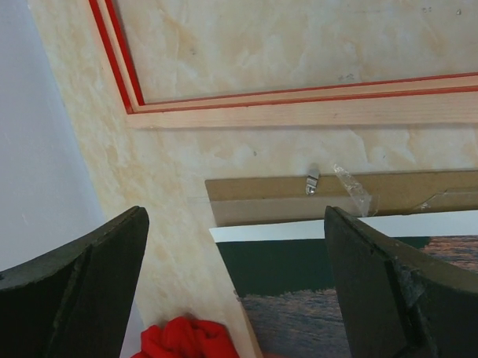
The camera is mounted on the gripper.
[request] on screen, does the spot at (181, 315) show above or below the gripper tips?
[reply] below
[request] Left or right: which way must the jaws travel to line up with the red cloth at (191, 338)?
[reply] left
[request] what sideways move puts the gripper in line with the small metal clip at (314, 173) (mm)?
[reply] right by 58 mm
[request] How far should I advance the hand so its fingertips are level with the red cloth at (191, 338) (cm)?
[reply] 2.5 cm
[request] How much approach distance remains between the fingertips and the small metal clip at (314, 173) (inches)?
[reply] 3.1 in
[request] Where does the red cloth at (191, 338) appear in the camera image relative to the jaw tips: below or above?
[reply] below
